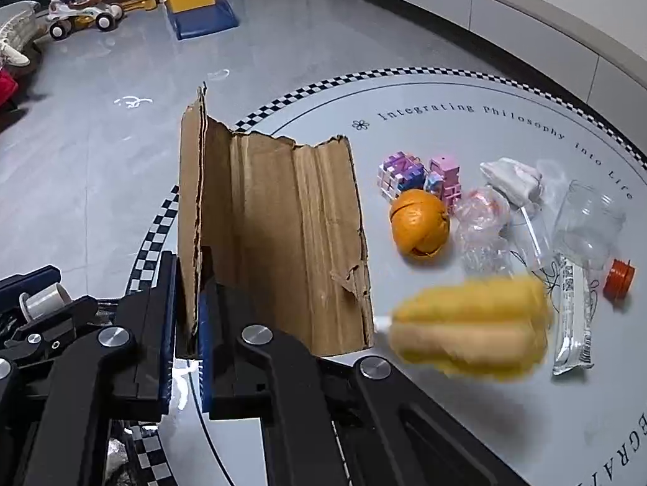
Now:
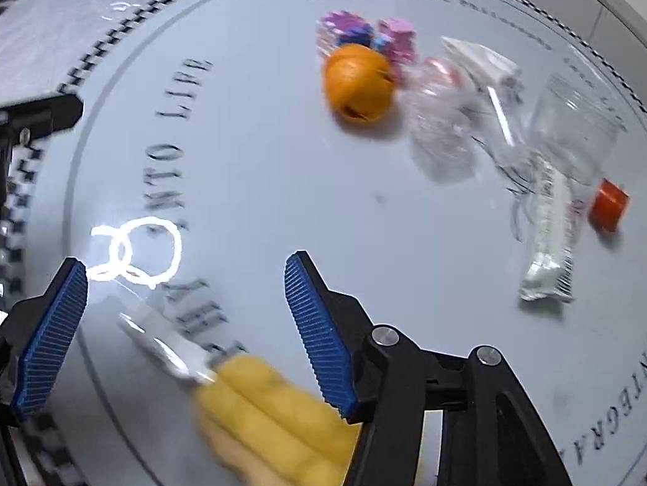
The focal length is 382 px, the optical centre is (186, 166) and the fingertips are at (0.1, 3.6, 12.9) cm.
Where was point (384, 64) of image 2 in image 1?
[440, 206]
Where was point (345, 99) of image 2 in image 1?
[413, 243]
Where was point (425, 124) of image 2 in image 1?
[475, 255]
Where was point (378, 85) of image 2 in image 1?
[439, 227]
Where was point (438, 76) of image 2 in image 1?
[482, 209]
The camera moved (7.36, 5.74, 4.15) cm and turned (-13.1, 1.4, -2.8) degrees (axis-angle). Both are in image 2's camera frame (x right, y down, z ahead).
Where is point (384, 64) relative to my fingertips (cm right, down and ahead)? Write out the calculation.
In image 1: (440, 206)
Lens distortion: too large to triangulate
Depth ≈ 25.1 cm
Right of the camera ≈ 14.8 cm
Down from the camera ≈ -7.7 cm
From the fingertips = (right, down, depth) - fingertips = (14.8, -7.7, 25.1) - (0.1, 3.6, 12.9) = (14.7, -11.3, 12.2) cm
Between the fingers? no
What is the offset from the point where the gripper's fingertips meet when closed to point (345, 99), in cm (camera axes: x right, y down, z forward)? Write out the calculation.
In image 1: (413, 243)
Lens distortion: too large to triangulate
Depth ≈ 25.5 cm
Right of the camera ≈ 11.4 cm
Down from the camera ≈ -4.9 cm
From the fingertips = (right, down, depth) - fingertips = (11.4, -4.9, 25.5) - (0.1, 3.6, 12.9) = (11.3, -8.5, 12.6) cm
Between the fingers? no
